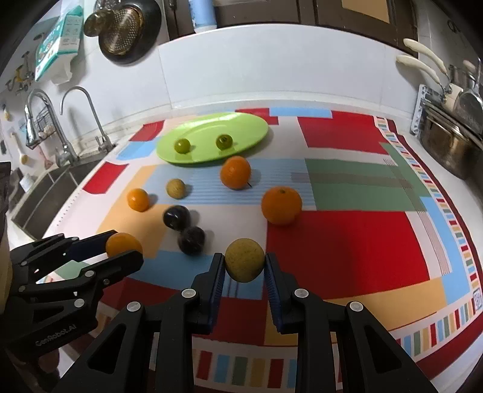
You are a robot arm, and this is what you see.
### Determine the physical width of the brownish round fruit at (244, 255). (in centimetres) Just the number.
2.4

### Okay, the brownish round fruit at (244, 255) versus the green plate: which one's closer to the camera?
brownish round fruit

